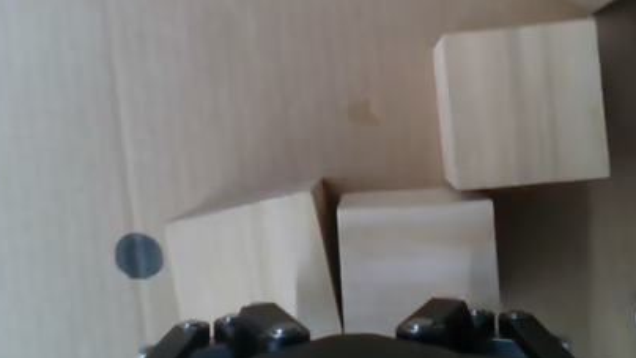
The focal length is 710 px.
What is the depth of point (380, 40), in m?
0.334
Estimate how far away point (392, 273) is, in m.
0.274
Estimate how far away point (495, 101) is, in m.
0.273
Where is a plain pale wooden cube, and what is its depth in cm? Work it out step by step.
Pixel: (515, 74)
Opposite edges: (513, 29), (527, 183)
Size in the image = sqrt((527 - 513)^2 + (183 - 29)^2) = 155 px
Real size: about 5.9 cm
Depth = focal length * real size / size in the image = 710 * 5.9 / 155 = 27.0 cm
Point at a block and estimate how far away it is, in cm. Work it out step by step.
Pixel: (417, 245)
Opposite edges: (340, 266), (495, 256)
Size in the image = sqrt((495 - 340)^2 + (266 - 256)^2) = 155 px
Real size: about 6.0 cm
Depth = focal length * real size / size in the image = 710 * 6.0 / 155 = 27.5 cm
